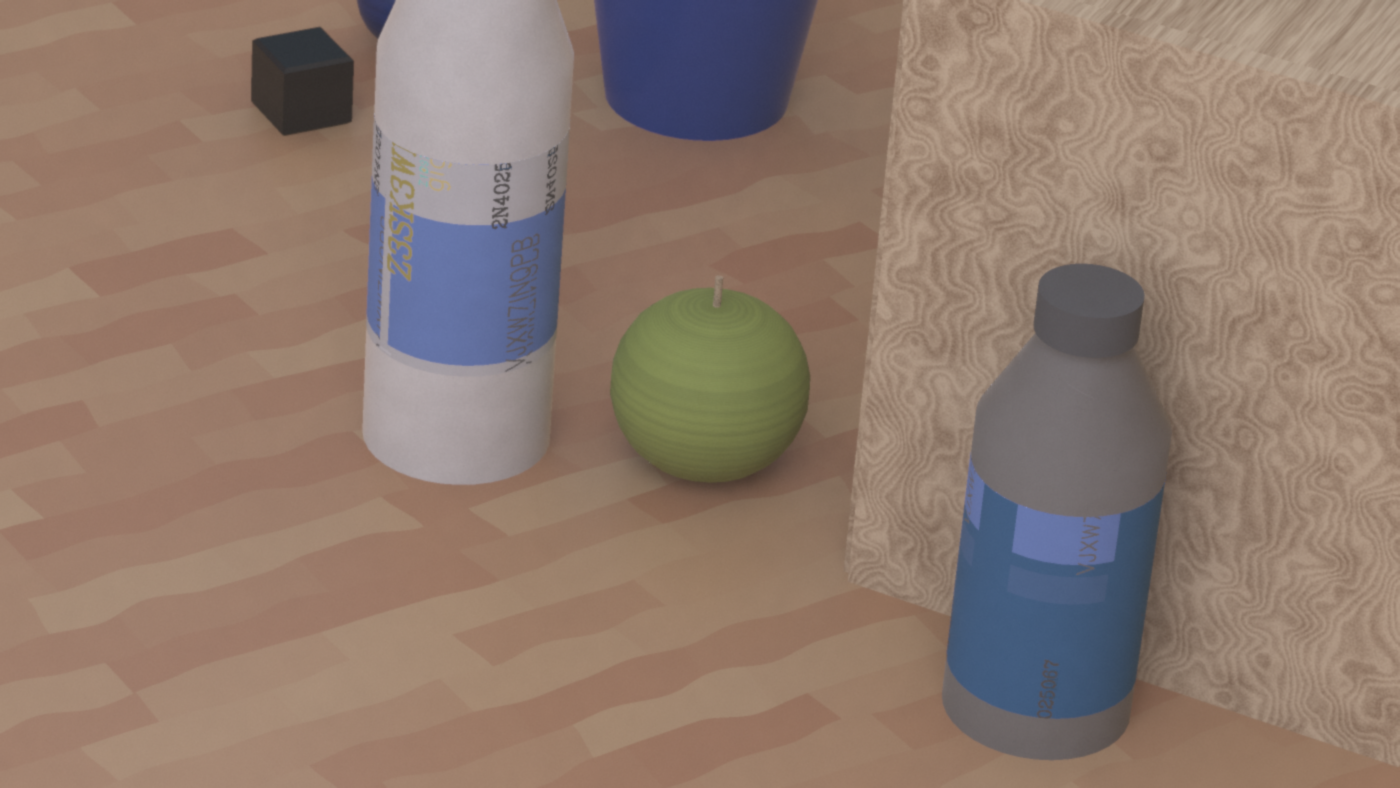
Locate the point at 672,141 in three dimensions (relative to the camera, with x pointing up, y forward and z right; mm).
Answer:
(90, 1643, -10)

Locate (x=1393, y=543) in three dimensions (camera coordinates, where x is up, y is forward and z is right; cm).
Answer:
(-4.3, 131.4, 19.9)

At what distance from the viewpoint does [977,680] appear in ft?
4.380

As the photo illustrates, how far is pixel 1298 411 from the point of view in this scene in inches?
51.53

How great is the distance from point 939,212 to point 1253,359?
10.1 cm

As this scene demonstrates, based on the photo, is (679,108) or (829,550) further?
(679,108)

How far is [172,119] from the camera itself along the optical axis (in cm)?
163.1

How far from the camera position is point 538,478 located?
1.448 metres

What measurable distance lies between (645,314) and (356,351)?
0.383 ft

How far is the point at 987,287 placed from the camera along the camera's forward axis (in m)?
1.338

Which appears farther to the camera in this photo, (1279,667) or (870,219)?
(870,219)

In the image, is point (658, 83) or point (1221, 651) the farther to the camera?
point (658, 83)

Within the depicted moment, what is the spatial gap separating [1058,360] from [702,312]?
17.4 centimetres

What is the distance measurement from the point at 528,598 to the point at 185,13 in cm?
39.5

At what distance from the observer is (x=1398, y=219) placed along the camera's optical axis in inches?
49.83

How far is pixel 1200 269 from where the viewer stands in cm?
130.2

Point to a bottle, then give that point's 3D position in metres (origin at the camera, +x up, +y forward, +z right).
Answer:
[1059, 528], at (-0.038, 1.297, 0.102)

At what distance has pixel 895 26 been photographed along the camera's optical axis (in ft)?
5.683
